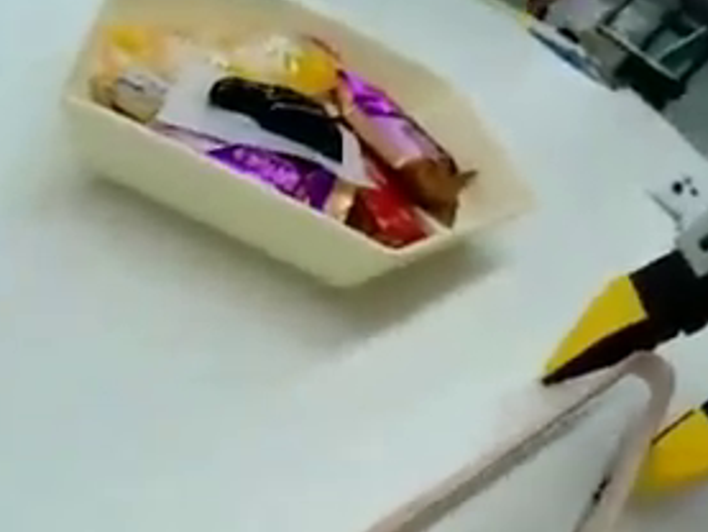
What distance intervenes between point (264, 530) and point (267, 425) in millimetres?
28

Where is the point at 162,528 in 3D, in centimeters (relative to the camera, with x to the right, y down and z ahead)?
(-4.4, 5.1, 10.1)

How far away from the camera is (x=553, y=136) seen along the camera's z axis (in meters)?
0.485

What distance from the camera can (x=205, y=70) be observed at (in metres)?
0.199

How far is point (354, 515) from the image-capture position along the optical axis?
0.122 metres

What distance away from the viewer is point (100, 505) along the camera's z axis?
0.325 ft

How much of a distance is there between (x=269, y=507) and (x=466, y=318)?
11.4cm

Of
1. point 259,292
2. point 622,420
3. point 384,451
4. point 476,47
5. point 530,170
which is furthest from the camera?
point 476,47

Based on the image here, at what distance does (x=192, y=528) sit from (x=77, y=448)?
32 mm

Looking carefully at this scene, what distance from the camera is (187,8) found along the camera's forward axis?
24.2 centimetres

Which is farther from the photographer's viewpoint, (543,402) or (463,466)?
(543,402)

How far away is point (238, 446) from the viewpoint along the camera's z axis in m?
0.124

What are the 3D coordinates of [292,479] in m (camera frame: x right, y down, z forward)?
(-0.017, 0.050, 0.123)

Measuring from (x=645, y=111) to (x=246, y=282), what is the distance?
148.9cm

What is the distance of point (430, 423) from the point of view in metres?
0.155

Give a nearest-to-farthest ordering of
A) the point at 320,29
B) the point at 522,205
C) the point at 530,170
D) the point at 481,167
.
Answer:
the point at 522,205
the point at 481,167
the point at 320,29
the point at 530,170

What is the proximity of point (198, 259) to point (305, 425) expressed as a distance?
63 mm

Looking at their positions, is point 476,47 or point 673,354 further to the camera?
point 476,47

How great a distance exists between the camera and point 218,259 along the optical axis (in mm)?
169

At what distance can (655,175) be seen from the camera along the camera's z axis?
66.1 centimetres

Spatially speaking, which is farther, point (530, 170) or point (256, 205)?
point (530, 170)

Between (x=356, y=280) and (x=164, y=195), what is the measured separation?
0.066 metres

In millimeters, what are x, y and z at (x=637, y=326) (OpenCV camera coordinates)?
(99, 19, 171)
